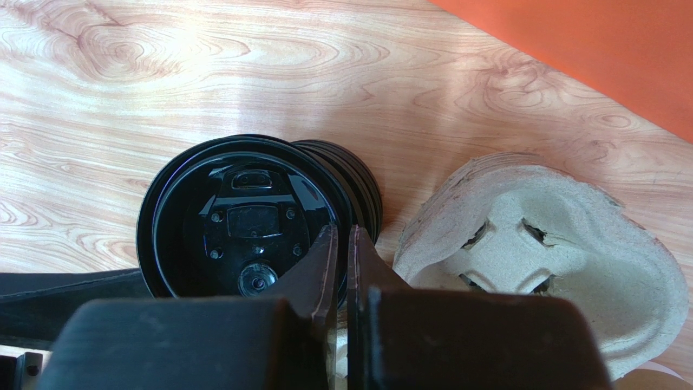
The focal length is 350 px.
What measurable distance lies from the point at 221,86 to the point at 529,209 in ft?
0.69

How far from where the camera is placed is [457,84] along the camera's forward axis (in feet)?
0.67

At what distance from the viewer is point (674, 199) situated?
0.618 feet

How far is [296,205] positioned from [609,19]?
0.18 m

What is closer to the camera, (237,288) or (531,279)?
(237,288)

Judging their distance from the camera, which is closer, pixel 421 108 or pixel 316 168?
pixel 316 168

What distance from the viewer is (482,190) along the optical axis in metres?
0.14

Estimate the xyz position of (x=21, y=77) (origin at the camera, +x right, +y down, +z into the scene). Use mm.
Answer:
(-275, -100, 297)

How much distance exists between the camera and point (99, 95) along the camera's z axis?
10.98 inches

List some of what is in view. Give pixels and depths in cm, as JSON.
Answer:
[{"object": "pulp cup carriers", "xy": [536, 244], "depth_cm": 17.9}, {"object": "top lid", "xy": [236, 220], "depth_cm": 15.6}]

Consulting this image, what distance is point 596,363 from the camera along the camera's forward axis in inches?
1.19

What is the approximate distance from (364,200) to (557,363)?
144 millimetres

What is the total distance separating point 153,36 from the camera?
25.2 centimetres

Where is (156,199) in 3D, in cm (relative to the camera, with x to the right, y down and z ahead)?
(-7.7, 0.2, 14.4)

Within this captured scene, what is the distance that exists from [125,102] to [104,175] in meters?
0.07

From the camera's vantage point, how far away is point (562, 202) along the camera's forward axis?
5.45 inches

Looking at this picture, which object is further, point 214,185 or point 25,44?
point 25,44

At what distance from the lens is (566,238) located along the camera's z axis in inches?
6.12
